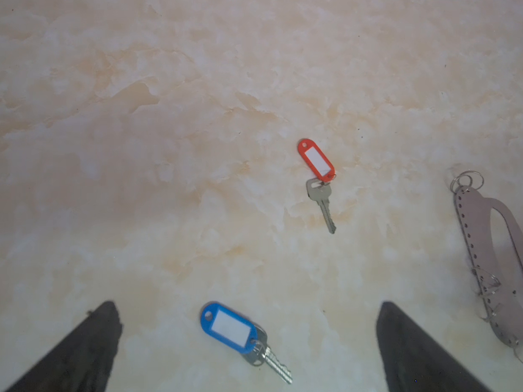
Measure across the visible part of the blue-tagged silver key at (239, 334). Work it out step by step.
True size ≈ 8.2 cm
Opposite edges: (203, 309), (286, 367)
Size in pixels = sqrt((286 - 203)^2 + (367 - 309)^2) = 101 px
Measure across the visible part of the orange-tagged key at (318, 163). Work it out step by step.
True size ≈ 5.0 cm
Opposite edges: (301, 140), (331, 180)
Size in pixels = sqrt((331 - 301)^2 + (180 - 140)^2) = 50 px
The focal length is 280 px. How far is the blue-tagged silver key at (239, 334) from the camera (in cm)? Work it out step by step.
Distance = focal length * true size / size in pixels = 280 * 8.2 / 101 = 22.7 cm
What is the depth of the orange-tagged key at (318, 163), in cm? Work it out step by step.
Distance = focal length * true size / size in pixels = 280 * 5.0 / 50 = 28.0 cm
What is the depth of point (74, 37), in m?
0.291
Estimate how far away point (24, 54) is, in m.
0.274
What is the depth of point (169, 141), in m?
0.276
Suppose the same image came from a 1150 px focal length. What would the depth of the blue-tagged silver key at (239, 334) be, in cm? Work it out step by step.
Distance = focal length * true size / size in pixels = 1150 * 8.2 / 101 = 93.4 cm
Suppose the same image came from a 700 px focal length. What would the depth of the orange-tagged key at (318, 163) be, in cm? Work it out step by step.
Distance = focal length * true size / size in pixels = 700 * 5.0 / 50 = 70.0 cm
